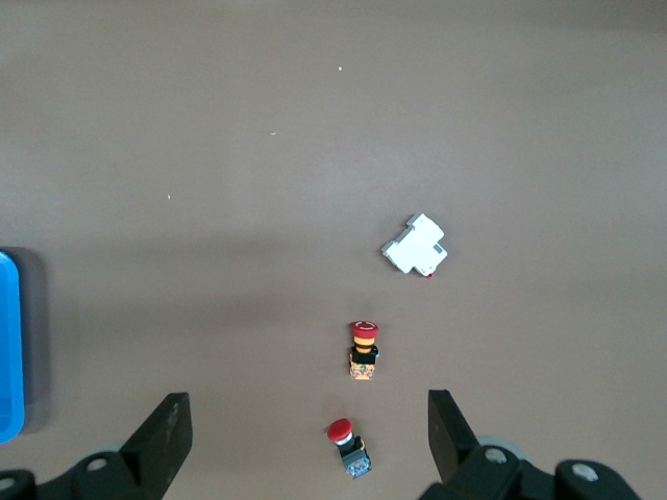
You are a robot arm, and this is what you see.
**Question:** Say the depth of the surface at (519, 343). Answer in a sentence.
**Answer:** Seen from the camera, the surface at (519, 343) lies at a depth of 61.5 cm.

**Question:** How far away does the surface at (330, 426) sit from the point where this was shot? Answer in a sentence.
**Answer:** As far as I can tell, the surface at (330, 426) is 60.4 cm from the camera.

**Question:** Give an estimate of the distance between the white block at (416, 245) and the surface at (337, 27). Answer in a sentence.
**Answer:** The distance of the white block at (416, 245) from the surface at (337, 27) is about 31.7 cm.

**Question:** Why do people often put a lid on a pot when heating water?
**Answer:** The lid traps heat, so the water boils sooner.

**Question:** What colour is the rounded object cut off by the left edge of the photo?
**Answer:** It is blue.

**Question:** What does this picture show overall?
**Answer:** Two small toy-like figures with red tops and a white blocky object lie on a plain greyish surface, with a blue rounded object at the left edge and black gripper fingers at the bottom.

